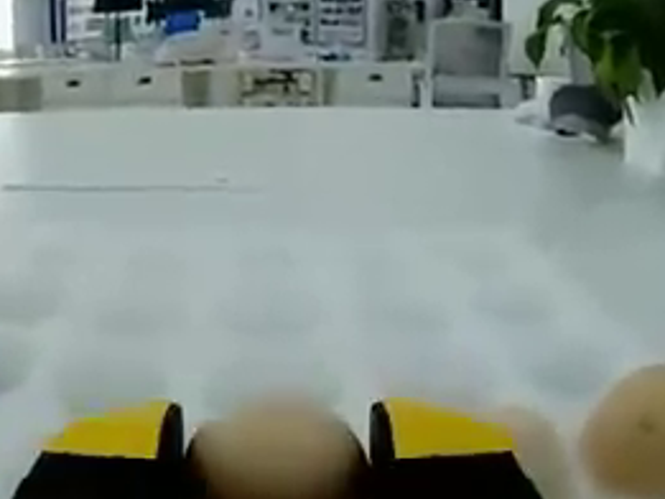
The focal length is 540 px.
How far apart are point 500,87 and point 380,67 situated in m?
0.713

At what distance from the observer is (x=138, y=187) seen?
1.685ft

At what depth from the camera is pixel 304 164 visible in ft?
2.077

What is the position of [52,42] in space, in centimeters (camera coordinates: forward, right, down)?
(517.7, -318.1, -228.1)

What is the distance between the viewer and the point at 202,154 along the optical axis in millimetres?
671

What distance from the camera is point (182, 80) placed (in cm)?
259.5

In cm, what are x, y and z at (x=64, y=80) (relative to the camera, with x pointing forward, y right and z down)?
(254.8, -144.7, -88.4)

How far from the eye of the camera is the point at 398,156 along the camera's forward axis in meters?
0.680

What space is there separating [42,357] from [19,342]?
0.016m

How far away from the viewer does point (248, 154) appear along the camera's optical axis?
2.219 ft

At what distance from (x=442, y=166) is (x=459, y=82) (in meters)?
2.409

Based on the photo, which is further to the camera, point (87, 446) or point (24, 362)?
point (24, 362)

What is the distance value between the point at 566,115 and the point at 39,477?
0.890 metres

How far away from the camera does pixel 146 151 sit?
2.222 ft

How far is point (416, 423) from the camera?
0.336 ft

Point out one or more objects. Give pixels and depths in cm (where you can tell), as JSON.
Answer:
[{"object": "white tray", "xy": [217, 337]}, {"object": "egg", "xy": [276, 479], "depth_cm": 9.9}]

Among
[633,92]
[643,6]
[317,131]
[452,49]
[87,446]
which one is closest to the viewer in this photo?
[87,446]

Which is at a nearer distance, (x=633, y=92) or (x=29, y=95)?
(x=633, y=92)
